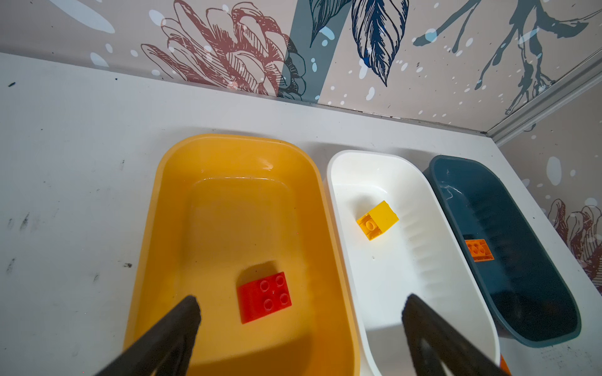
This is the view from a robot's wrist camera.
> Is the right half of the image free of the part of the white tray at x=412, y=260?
no
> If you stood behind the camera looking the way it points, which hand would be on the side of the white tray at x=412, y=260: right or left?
right
